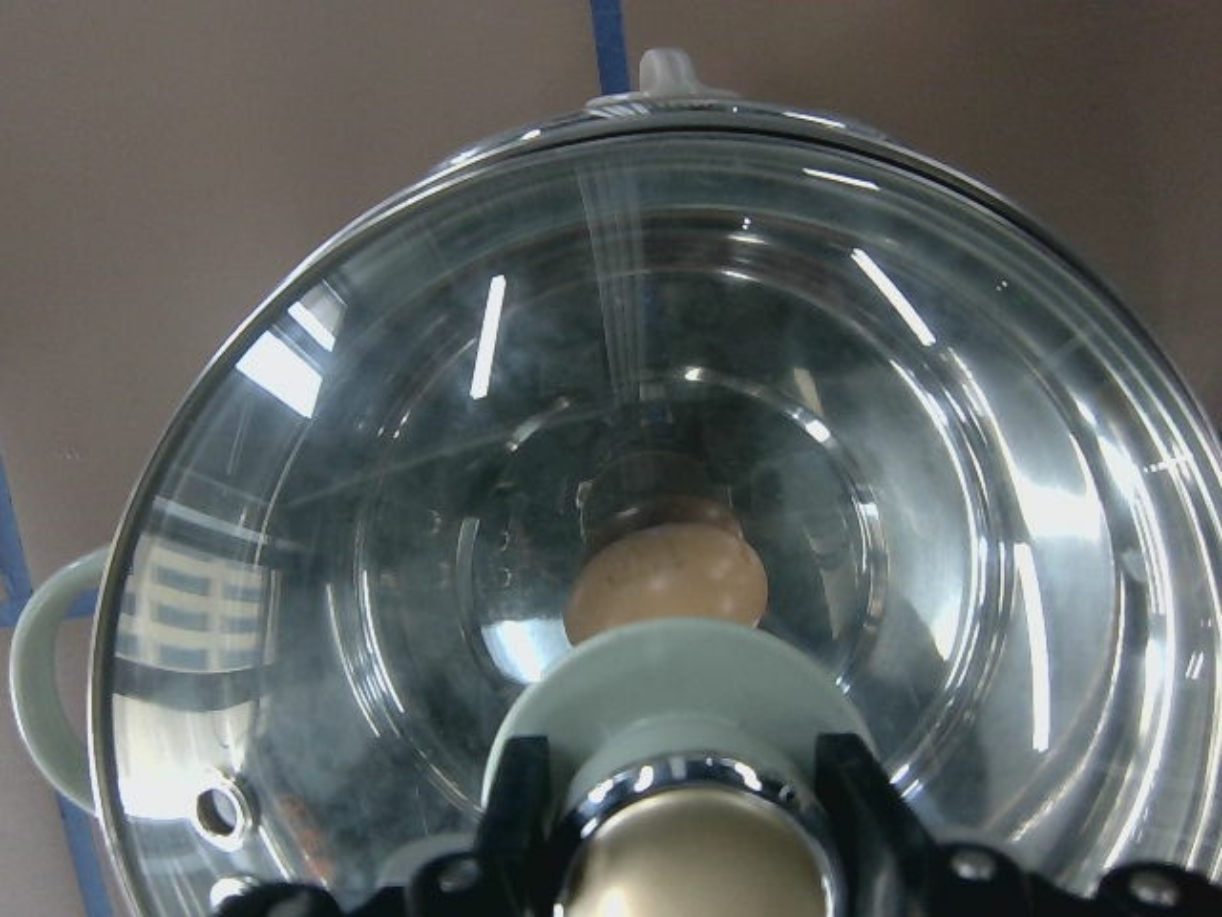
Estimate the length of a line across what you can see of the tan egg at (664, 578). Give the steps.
True size: about 5.8 cm
Opposite edges: (575, 588), (763, 569)
Apparent size = sqrt((763 - 575)^2 + (588 - 569)^2) = 189 px
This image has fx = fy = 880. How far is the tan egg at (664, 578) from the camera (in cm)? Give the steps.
Depth = focal length * true size / apparent size = 880 * 5.8 / 189 = 27.0 cm
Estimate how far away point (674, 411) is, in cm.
26.9
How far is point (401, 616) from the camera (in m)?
0.266
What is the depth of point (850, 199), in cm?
17.9
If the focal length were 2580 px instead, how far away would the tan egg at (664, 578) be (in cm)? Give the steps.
Depth = focal length * true size / apparent size = 2580 * 5.8 / 189 = 79.2 cm
